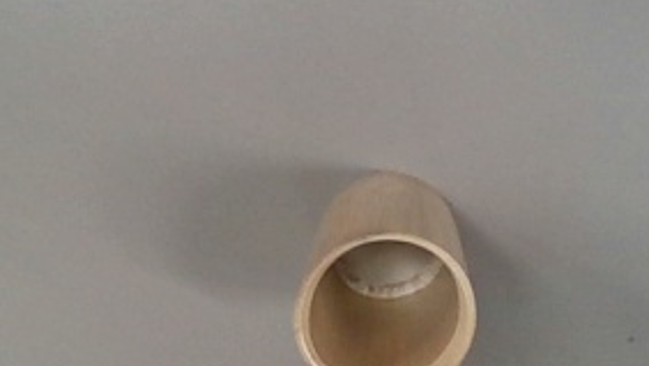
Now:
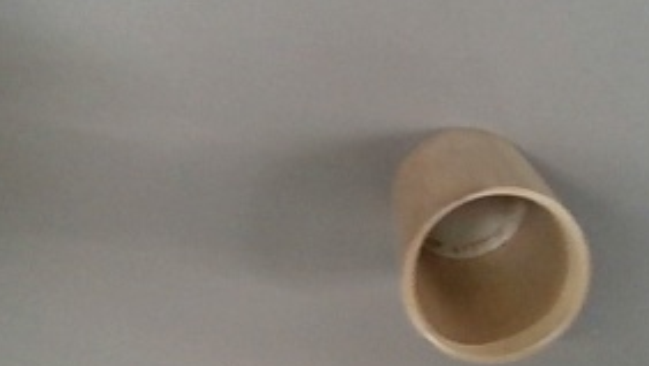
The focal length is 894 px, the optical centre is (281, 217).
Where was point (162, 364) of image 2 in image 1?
[75, 347]
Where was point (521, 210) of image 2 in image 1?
[436, 262]
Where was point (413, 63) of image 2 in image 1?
[362, 102]
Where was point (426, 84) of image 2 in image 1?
[372, 125]
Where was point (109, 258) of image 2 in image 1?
[42, 235]
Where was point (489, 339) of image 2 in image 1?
out of view
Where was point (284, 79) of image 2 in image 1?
[238, 95]
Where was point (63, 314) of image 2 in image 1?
out of view
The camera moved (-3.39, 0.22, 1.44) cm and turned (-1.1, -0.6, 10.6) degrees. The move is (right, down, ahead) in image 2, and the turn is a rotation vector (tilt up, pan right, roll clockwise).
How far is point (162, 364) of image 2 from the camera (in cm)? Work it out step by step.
Same point in image 1: (75, 347)
Lens distortion: small
Corrected for the turn = (75, 347) rotated by (1.1, 0.6, -10.6) degrees = (111, 364)
Parallax in x = 111 - 162 = -51 px
Pixels from centre = 111 - 281 = -170 px
Depth = (focal length · move right - pixels from centre · move ahead) / parallax = (894 · (-3.39) - (-170) · 1.44) / (-51) = (-3030.66 - (-244.8)) / (-51) = -2785.86 / (-51) = 54.6 cm
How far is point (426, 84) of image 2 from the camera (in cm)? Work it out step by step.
Same point in image 1: (372, 125)
Lens distortion: small
Corrected for the turn = (372, 125) rotated by (1.1, 0.6, -10.6) degrees = (362, 92)
Parallax in x = 362 - 426 = -64 px
Pixels from centre = 362 - 281 = 81 px
Depth = (focal length · move right - pixels from centre · move ahead) / parallax = (894 · (-3.39) - 81 · 1.44) / (-64) = (-3030.66 - 116.64) / (-64) = -3147.3 / (-64) = 49.2 cm
